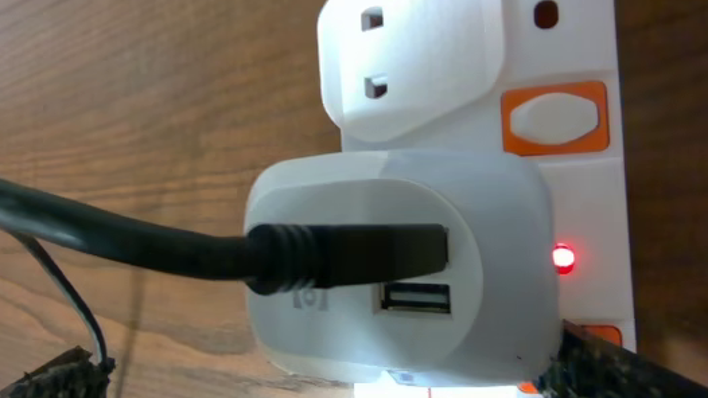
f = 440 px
Query: Compute the x-y correction (tool frame, no approach) needed to point the gripper at the white adapter at (458, 326). Round it. Say it as you would aloud.
Result: three centimetres to the right; two centimetres up
Query: depth from camera for the white adapter at (458, 326)
Round it. Say it as you would aloud.
Result: eight centimetres
Query: Does the power strip lie closer than 3 centimetres to the tips of the claw? Yes or no?
Result: no
